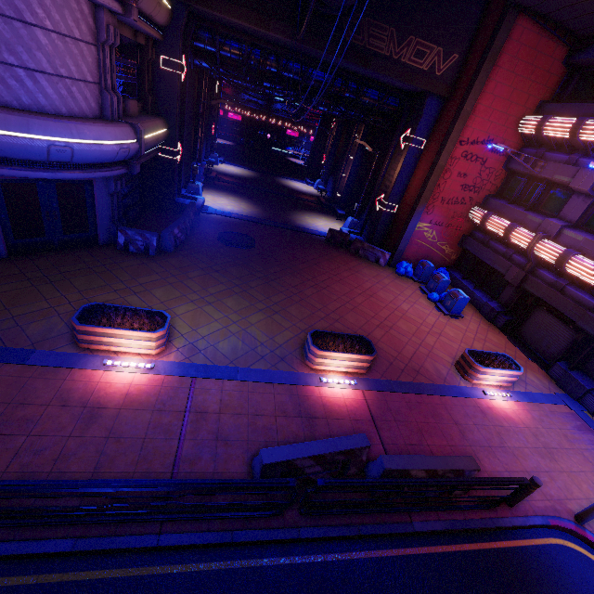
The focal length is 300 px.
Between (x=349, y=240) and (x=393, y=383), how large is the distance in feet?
40.1

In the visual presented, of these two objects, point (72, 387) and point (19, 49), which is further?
point (19, 49)

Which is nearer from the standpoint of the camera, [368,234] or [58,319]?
[58,319]

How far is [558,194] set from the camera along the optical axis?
14.1 metres

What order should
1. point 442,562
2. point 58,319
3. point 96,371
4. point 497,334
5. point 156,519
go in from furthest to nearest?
point 497,334 → point 58,319 → point 96,371 → point 442,562 → point 156,519

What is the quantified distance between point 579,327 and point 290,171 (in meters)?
35.5

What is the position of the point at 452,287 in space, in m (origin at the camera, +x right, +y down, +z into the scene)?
(9.81, -0.61, 18.73)

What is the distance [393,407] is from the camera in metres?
8.91

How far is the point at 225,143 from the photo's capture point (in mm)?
45688

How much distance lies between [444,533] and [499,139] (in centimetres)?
1783

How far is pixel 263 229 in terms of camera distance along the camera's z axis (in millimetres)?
18656

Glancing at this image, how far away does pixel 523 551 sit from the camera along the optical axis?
259 inches

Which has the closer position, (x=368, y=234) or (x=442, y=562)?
(x=442, y=562)

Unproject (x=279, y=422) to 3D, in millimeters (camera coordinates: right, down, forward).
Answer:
(-433, 3174, 7496)

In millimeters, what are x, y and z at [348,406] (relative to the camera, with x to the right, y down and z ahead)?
(1473, 3145, 8492)

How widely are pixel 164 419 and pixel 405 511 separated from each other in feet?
18.7

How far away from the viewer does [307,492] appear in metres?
5.36

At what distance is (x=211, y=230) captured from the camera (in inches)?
648

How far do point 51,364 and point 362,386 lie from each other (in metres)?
8.35

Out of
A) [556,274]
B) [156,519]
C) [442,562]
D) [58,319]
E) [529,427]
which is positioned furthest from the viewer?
[556,274]

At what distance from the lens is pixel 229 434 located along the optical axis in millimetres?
6895

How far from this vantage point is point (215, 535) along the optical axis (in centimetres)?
528

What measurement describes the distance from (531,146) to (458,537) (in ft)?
59.6
